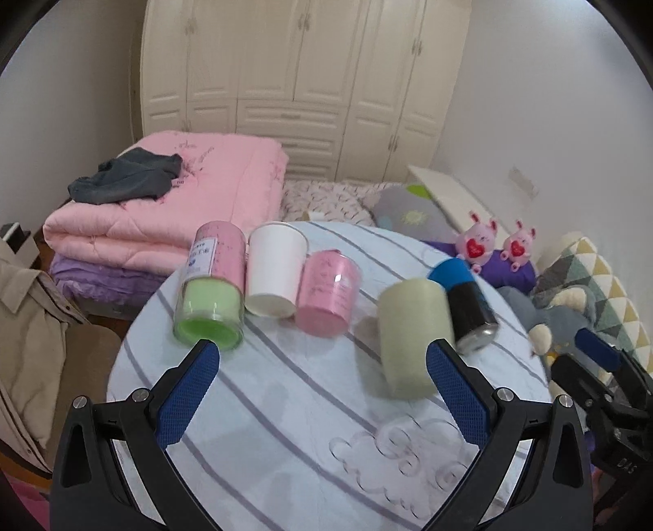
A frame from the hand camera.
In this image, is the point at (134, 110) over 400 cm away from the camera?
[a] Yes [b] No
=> b
